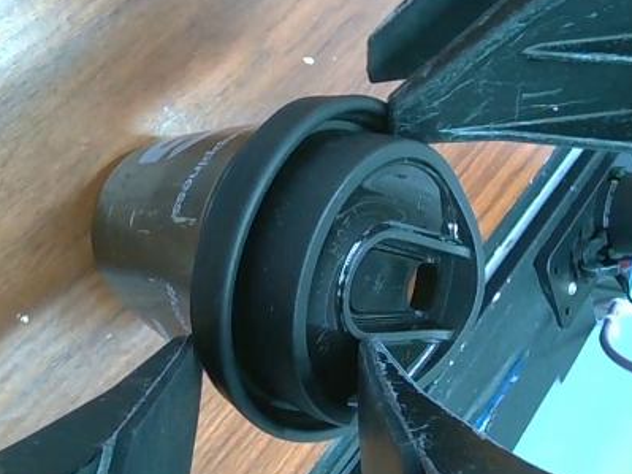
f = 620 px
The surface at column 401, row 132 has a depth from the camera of 15.2 cm.
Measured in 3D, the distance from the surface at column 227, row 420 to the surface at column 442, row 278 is 13.5 cm.
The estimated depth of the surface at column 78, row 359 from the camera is 21.0 cm.
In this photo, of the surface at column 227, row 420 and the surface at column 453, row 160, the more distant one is the surface at column 453, row 160.
